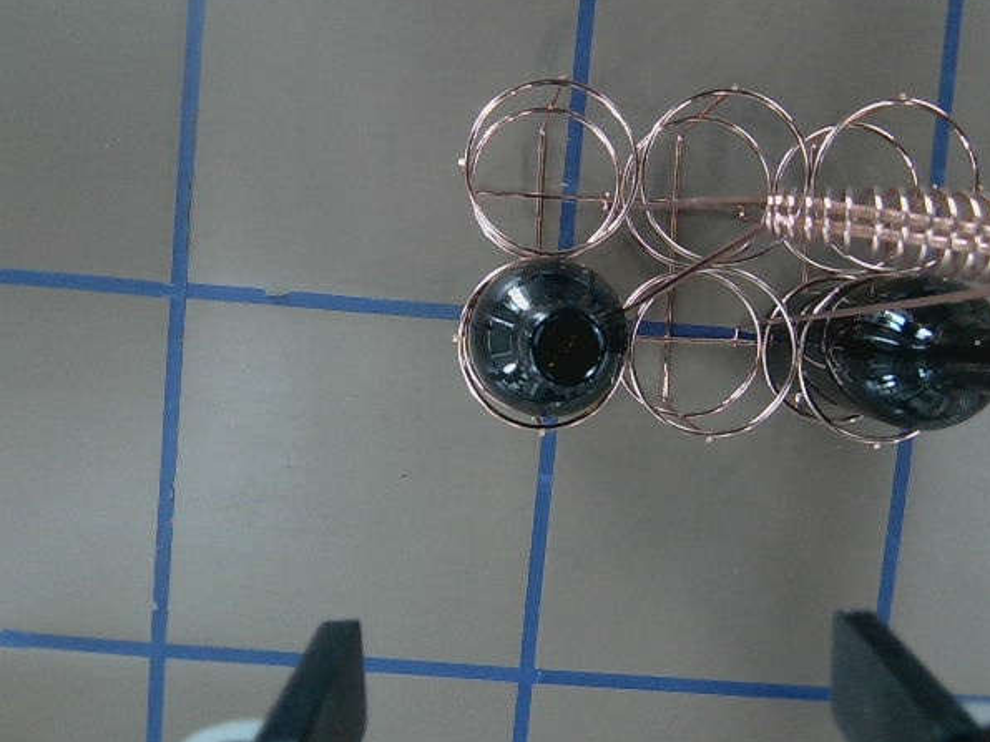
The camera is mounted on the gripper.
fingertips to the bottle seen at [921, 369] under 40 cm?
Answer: Yep
